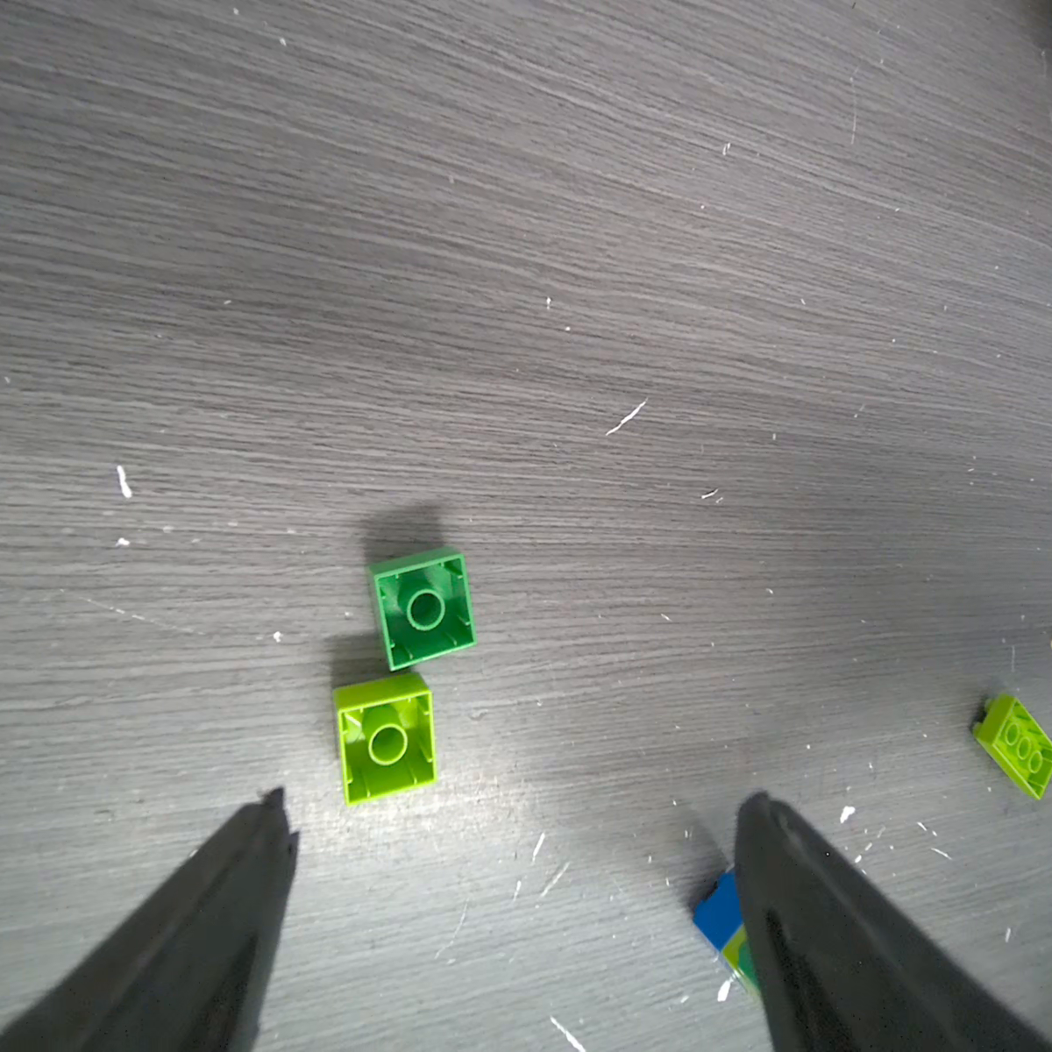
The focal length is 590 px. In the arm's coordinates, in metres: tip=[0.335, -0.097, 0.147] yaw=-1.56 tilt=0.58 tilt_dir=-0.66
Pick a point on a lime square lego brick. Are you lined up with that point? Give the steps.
Lime square lego brick: pixel (384, 714)
Spot straight below the gripper: (367, 644)
Offset right in the picture ≈ 0.003 m
Offset up in the picture ≈ -0.019 m
Picture right, in the arm's axes = (cos(yaw), sin(yaw)) = (cos(-1.56), sin(-1.56)) = (0.011, -1.000)
Picture up, in the arm's axes = (-sin(yaw), cos(yaw)) = (1.000, 0.011)
Move = offset right × picture right + offset up × picture up = 0.003 × (0.011, -1.000) + (-0.019) × (1.000, 0.011) = (-0.019, -0.003) m
Goal = tip + move = (0.335, -0.097) + (-0.019, -0.003) = (0.316, -0.100) m
Length of the move = √((-0.019)² + (-0.003)²) = 0.019 m
Lined up (within 0.02 m)? 0.019 < 0.02, so yes
